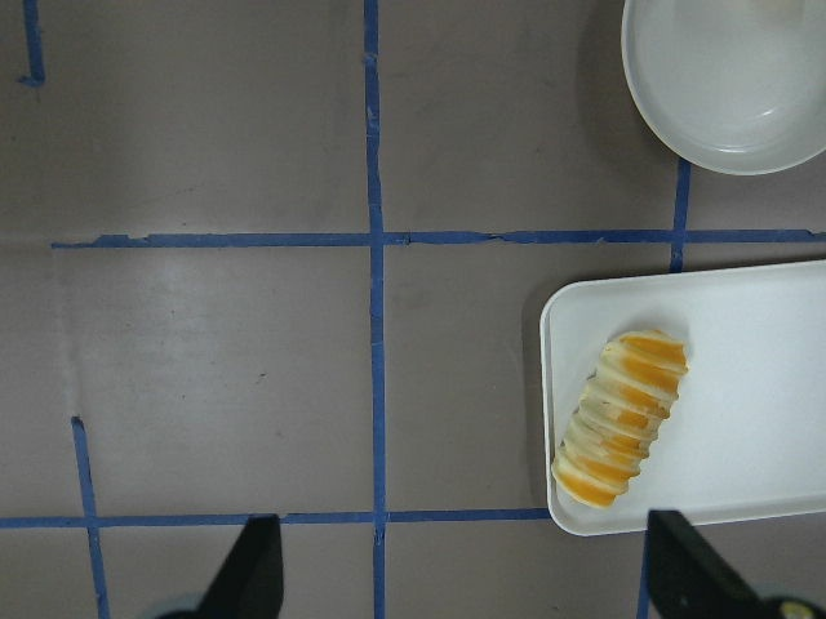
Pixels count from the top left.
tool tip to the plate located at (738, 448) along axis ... 0.345 meters
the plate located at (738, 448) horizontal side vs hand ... Right
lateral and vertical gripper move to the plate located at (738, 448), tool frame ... 0.264 meters right and 0.100 meters down
